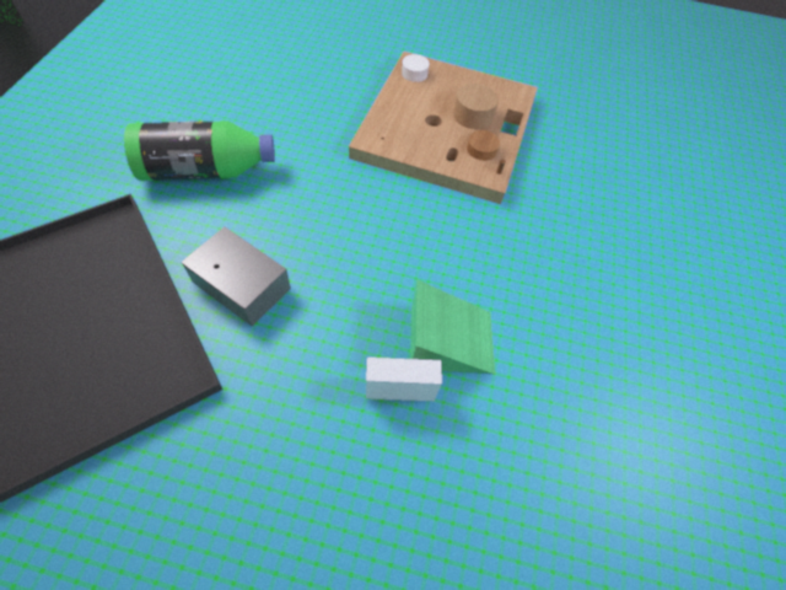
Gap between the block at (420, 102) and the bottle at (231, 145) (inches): 3.4 inches
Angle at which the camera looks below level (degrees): 59°
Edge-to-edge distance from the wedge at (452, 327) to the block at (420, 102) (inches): 5.8 inches
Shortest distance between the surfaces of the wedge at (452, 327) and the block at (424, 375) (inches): 0.4 inches
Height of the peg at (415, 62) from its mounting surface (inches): 0.6 inches
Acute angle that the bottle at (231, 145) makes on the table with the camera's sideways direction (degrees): 6°
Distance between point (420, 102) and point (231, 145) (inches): 9.8 inches
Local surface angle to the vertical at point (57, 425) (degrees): 90°
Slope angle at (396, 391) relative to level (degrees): 90°
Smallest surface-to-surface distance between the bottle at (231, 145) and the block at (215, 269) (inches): 3.2 inches
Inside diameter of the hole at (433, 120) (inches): 0.9 inches
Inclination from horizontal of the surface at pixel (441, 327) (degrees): 33°
